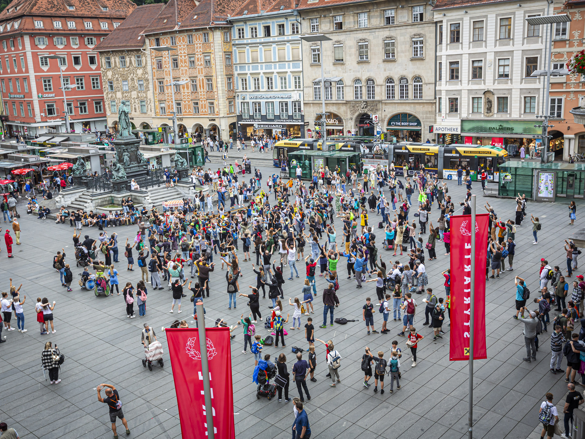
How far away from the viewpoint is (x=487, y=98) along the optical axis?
4898 cm

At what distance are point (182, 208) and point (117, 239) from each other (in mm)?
6294

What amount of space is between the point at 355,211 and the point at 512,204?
1022 cm

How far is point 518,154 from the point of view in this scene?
160ft

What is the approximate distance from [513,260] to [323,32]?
4211 cm

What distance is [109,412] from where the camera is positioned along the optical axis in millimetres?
13676

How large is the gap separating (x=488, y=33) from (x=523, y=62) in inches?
157

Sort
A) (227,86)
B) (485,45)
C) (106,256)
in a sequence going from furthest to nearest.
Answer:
(227,86) → (485,45) → (106,256)

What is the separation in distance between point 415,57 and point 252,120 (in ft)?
75.2

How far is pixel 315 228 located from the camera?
2806 centimetres

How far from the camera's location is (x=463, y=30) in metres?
48.7

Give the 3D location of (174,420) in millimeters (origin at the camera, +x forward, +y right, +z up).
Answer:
(14349, -3081, -5224)

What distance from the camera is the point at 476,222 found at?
40.3 ft

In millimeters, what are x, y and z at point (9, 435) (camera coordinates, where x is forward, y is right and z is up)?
(12394, -6366, -4842)

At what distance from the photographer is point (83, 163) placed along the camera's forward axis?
4314 cm

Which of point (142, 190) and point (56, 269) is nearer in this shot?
point (56, 269)

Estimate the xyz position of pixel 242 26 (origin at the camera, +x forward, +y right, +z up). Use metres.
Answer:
(66.12, -6.03, 23.06)

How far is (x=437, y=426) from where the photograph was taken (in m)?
13.5

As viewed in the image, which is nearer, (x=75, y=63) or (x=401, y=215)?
(x=401, y=215)

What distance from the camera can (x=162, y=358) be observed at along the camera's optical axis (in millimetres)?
17138

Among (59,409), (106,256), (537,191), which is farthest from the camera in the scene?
(537,191)

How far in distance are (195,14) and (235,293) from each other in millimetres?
55094

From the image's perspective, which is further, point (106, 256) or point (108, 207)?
point (108, 207)
